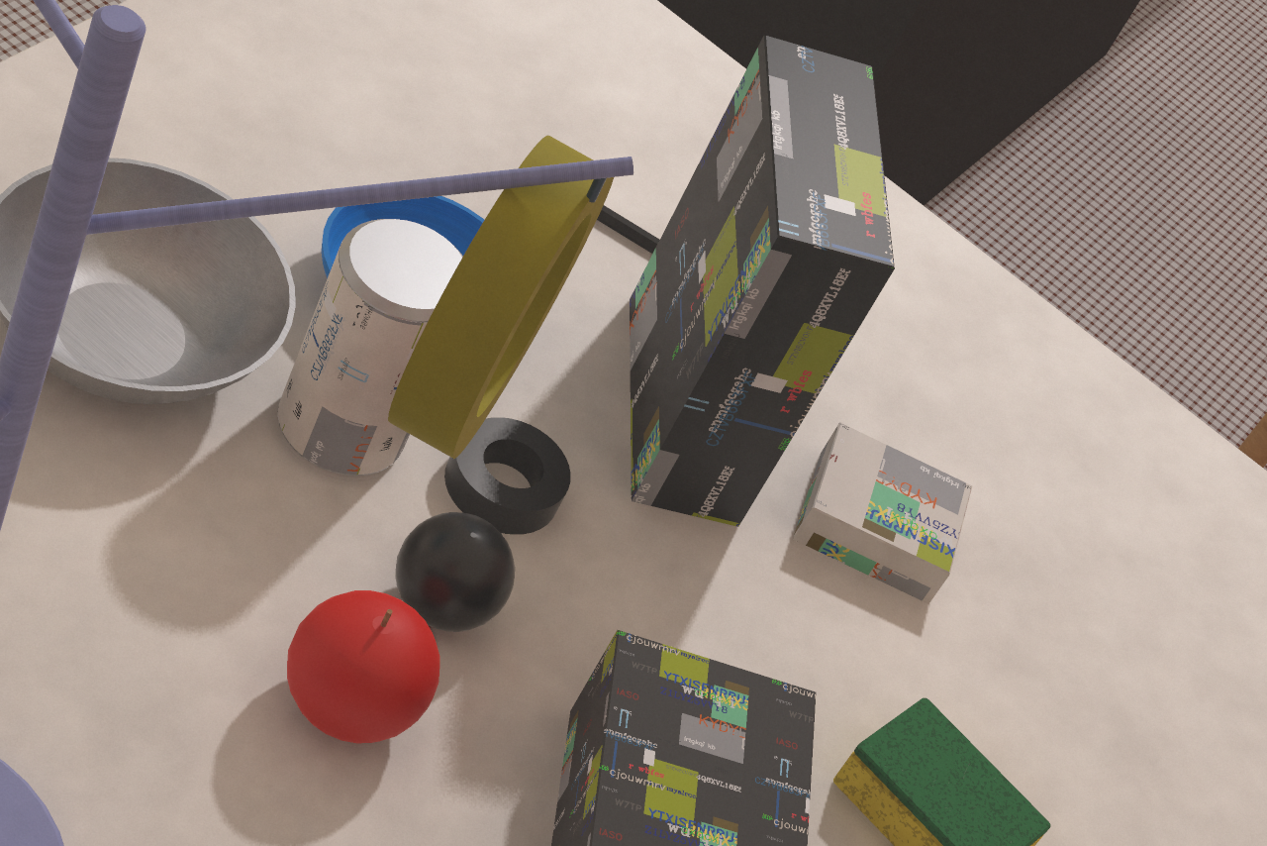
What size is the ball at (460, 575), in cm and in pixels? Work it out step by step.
Real size ≈ 5.5 cm
Endpoints: (414, 529), (497, 612)
Size in the image = √((497 - 414)² + (612 - 529)²) = 117 px
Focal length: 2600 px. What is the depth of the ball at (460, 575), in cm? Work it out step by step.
Depth = focal length × real size / size in the image = 2600 × 5.5 / 117 = 122.2 cm
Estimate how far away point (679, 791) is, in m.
1.144
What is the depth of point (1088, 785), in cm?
132.9
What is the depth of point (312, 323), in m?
1.249
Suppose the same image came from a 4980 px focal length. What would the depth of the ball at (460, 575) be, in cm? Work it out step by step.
Depth = focal length × real size / size in the image = 4980 × 5.5 / 117 = 234.1 cm
